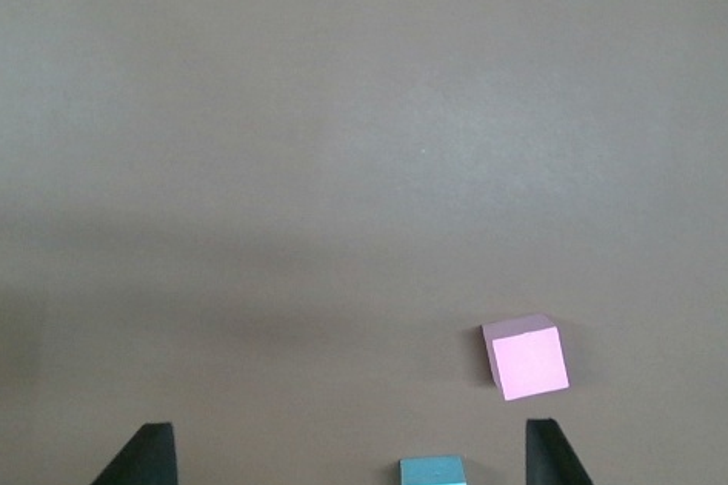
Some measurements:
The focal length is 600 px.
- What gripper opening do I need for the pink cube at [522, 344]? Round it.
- 7 cm
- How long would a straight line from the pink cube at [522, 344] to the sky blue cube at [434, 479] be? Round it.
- 16 cm
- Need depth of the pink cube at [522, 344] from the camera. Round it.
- 55 cm
